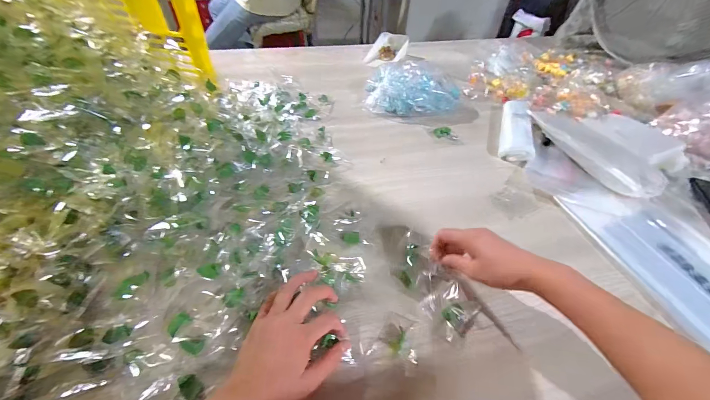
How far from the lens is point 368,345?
36.3 centimetres

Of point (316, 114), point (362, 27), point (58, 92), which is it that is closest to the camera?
point (58, 92)

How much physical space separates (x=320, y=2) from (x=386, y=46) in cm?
135.8

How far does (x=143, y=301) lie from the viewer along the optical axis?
15.54 inches

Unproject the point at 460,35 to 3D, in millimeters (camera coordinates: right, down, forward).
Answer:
(604, -943, 1718)

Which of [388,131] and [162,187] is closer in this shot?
[162,187]

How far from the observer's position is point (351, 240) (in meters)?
0.471

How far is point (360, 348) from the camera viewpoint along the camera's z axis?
35.9cm

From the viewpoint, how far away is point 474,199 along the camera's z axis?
547 mm

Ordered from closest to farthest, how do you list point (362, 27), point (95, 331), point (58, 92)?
point (95, 331), point (58, 92), point (362, 27)

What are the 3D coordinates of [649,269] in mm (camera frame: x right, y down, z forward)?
(435, 103, 443)

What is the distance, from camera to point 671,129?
63.4 centimetres

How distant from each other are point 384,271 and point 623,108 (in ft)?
2.483

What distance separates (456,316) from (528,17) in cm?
180.1

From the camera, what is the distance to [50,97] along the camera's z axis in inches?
19.61

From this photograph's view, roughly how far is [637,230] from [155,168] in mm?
789

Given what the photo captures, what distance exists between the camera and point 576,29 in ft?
3.228

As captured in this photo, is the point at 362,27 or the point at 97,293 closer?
the point at 97,293

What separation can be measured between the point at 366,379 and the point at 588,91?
874 millimetres

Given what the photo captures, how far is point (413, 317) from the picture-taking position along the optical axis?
15.34 inches

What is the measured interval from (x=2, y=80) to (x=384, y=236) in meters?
0.668

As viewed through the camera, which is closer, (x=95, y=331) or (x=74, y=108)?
(x=95, y=331)

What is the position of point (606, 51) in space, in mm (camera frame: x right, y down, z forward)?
(821, -484, 979)
